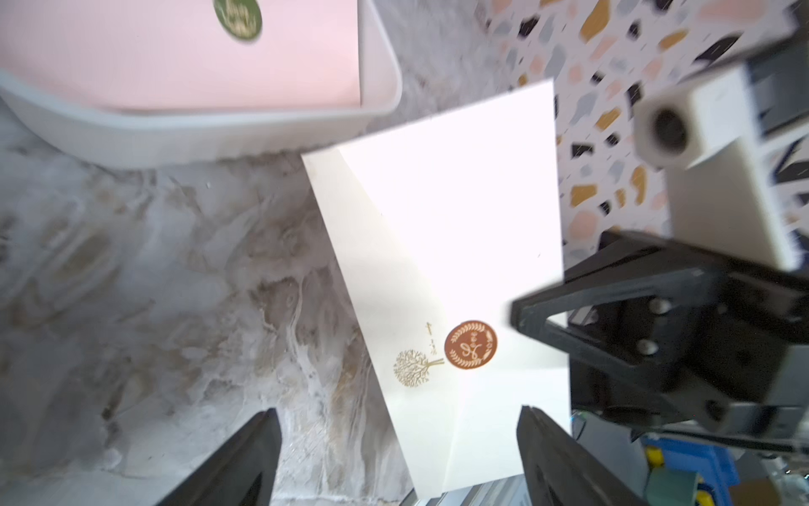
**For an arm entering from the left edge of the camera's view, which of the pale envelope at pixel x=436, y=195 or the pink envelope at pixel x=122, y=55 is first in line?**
the pink envelope

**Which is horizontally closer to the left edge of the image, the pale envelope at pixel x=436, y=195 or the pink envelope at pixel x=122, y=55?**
the pink envelope

